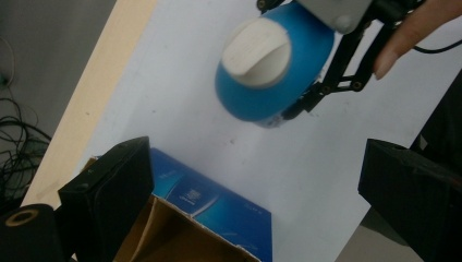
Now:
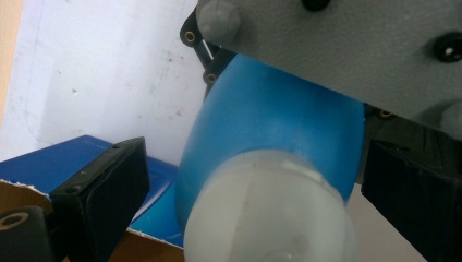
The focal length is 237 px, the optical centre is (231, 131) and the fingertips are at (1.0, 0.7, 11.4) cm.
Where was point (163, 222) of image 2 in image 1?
[218, 222]
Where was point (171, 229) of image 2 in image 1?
[225, 227]
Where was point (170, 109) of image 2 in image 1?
[225, 137]
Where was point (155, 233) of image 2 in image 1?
[212, 227]
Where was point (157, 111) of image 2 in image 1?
[214, 137]
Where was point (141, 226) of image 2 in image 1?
[202, 220]
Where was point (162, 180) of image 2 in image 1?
[214, 194]
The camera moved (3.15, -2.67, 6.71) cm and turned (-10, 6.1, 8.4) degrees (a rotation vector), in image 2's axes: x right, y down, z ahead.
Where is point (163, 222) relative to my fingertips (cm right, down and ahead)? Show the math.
Match in image 1: (218, 222)
Lens distortion: small
Without the rotation = (218, 222) rotated by (10, -6.1, -8.4) degrees = (204, 180)
Parallax in y = 180 - 222 = -42 px
Pixels from centre = 180 - 131 = 49 px
Depth = (focal length * move down - pixels from centre * move ahead) / parallax = (237 * (-2.67) - 49 * 6.71) / (-42) = (-632.79 - 328.79) / (-42) = -961.58 / (-42) = 22.9 cm
Right of the camera = (x - centre x) * depth / focal length = (163 - 231) * 22.9 / 237 = -6.6 cm
Down from the camera = (y - centre y) * depth / focal length = (222 - 131) * 22.9 / 237 = 8.8 cm
Offset = (right, down, depth) - fingertips = (-6.6, 8.8, 22.9) - (1.0, 0.7, 11.4) = (-7.6, 8.1, 11.5) cm
Between the fingers? no
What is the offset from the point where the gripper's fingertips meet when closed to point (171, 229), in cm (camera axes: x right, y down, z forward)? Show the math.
Match in image 1: (225, 227)
Lens distortion: small
Without the rotation = (225, 227) rotated by (10, -6.1, -8.4) degrees = (211, 184)
Parallax in y = 184 - 229 = -45 px
Pixels from centre = 184 - 131 = 53 px
Depth = (focal length * move down - pixels from centre * move ahead) / parallax = (237 * (-2.67) - 53 * 6.71) / (-45) = (-632.79 - 355.63) / (-45) = -988.42 / (-45) = 22.0 cm
Right of the camera = (x - centre x) * depth / focal length = (171 - 231) * 22.0 / 237 = -5.6 cm
Down from the camera = (y - centre y) * depth / focal length = (229 - 131) * 22.0 / 237 = 9.1 cm
Offset = (right, down, depth) - fingertips = (-5.6, 9.1, 22.0) - (1.0, 0.7, 11.4) = (-6.6, 8.4, 10.6) cm
Between the fingers? no
